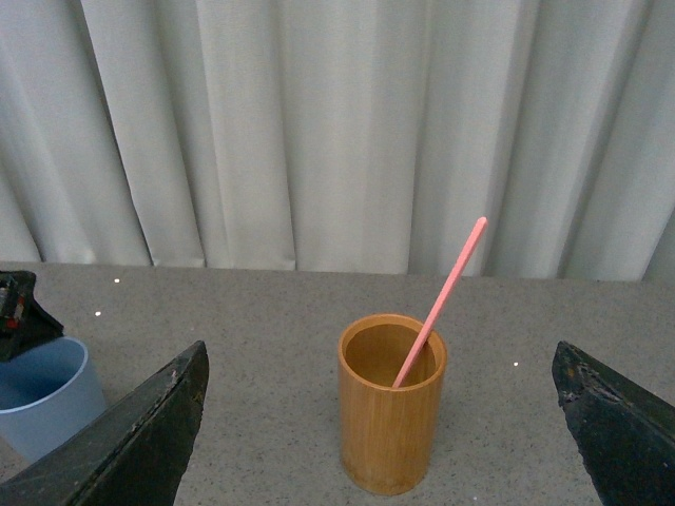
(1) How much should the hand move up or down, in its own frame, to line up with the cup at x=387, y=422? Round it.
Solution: Down by 0.18 metres
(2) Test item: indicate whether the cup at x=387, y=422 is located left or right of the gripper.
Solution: Right
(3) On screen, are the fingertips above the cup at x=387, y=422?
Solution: Yes
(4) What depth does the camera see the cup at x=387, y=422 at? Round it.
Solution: 0.30 metres
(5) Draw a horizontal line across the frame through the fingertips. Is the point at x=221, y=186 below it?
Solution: No
